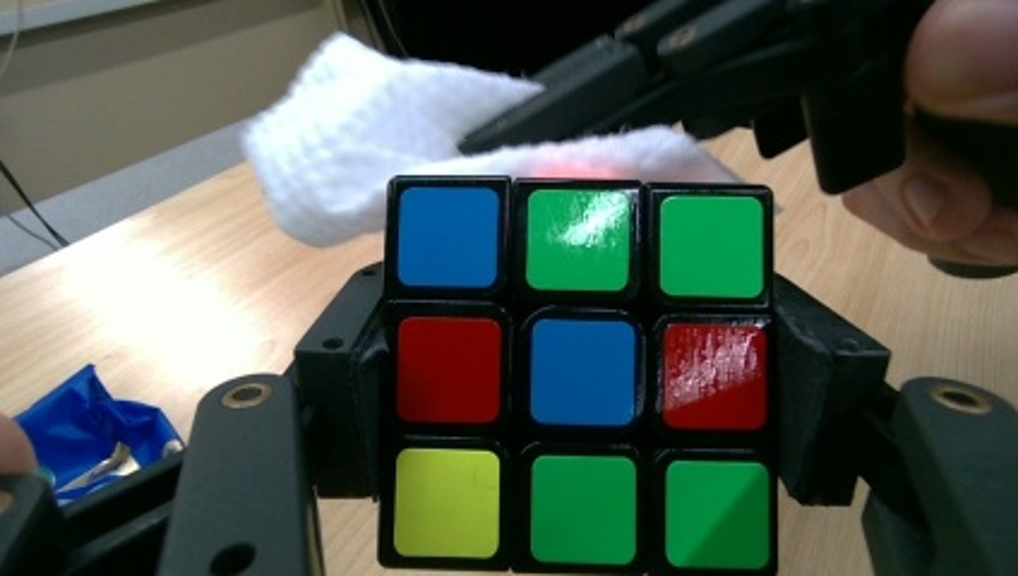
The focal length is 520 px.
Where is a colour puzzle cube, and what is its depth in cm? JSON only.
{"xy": [577, 440], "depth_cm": 8.4}
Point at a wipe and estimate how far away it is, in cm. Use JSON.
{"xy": [375, 114], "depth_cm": 12.3}
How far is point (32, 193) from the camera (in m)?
1.24
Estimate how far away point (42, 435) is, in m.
0.22
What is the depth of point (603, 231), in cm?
8.5
